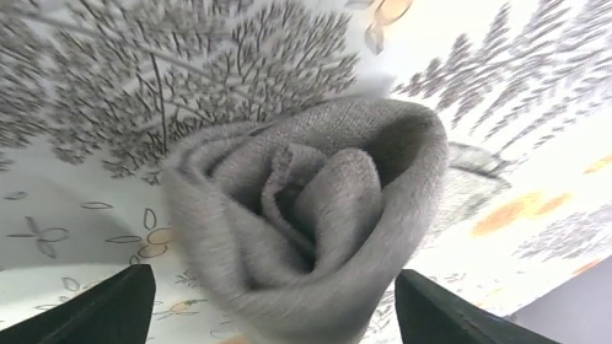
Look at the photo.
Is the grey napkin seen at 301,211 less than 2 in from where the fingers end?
yes
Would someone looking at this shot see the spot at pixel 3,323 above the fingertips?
no
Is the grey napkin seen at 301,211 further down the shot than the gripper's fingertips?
no
